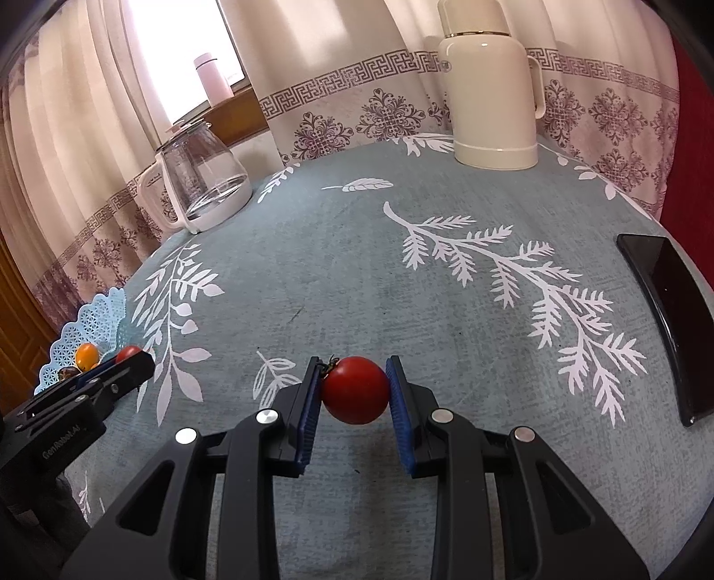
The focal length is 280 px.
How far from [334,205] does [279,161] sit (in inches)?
15.03

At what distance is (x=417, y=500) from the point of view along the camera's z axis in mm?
94

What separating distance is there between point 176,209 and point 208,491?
49.6 cm

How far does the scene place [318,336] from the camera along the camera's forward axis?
18.2 centimetres

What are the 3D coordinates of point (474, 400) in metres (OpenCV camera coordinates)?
(0.059, 0.053, 0.120)

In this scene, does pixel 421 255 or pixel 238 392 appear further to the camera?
pixel 421 255

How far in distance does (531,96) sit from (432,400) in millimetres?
373

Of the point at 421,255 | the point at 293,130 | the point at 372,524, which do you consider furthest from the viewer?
the point at 293,130

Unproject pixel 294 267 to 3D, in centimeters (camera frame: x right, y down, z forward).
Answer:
(-5.5, -2.4, 24.8)

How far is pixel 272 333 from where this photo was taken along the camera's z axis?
197 mm

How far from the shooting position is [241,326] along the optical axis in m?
0.213

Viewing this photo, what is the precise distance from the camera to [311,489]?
0.110 m

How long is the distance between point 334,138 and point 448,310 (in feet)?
1.684

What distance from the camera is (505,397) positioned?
11.5cm

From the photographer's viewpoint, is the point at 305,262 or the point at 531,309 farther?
the point at 305,262

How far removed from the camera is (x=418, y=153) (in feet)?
1.260

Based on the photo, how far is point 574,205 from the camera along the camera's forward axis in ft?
0.645

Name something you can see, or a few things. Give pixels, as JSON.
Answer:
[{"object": "basket", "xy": [73, 330]}, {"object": "dark phone", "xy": [665, 321]}]
